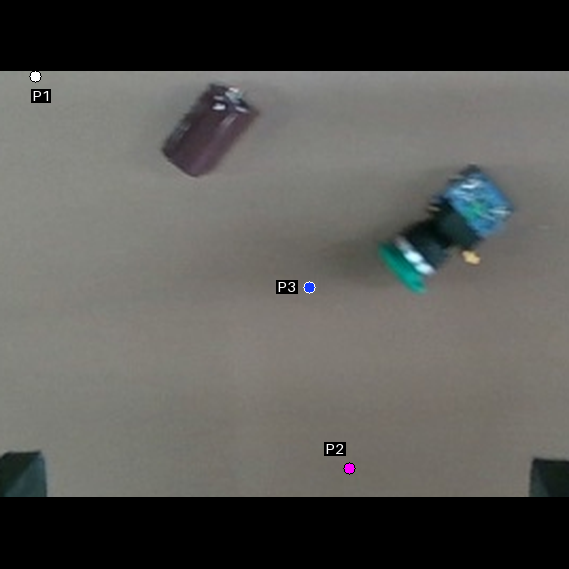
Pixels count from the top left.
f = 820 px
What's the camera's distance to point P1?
49.4 cm
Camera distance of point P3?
51.7 cm
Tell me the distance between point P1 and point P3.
21.0 cm
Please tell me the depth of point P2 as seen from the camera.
55.2 cm
